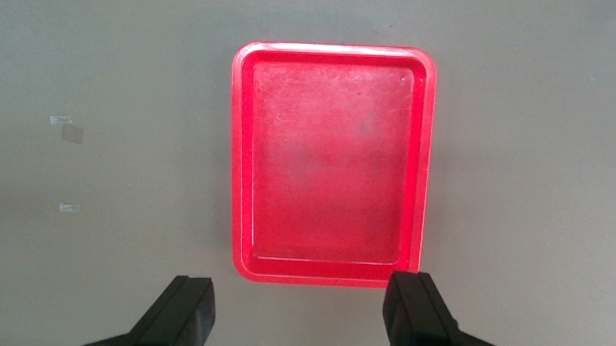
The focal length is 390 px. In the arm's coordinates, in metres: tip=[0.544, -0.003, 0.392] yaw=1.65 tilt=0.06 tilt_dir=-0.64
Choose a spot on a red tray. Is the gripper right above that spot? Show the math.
Red tray: pixel (332, 120)
Going straight down, the gripper lands at: (328, 154)
Error right in the picture ≈ 0.008 m
Error up in the picture ≈ 0.048 m
Picture right, in the arm's axes = (cos(yaw), sin(yaw)) = (cos(1.65), sin(1.65)) = (-0.079, 0.997)
Picture up, in the arm's axes = (-sin(yaw), cos(yaw)) = (-0.997, -0.079)
Move = error right * picture right + error up * picture up = 0.008 * (-0.079, 0.997) + 0.048 * (-0.997, -0.079) = (-0.048, 0.004) m
Goal = tip + move = (0.544, -0.003) + (-0.048, 0.004) = (0.496, 0.001) m
Length of the move = sqrt((-0.048)^2 + 0.004^2) = 0.048 m
Lined up (within 0.02 m)? 0.048 >= 0.02, so no
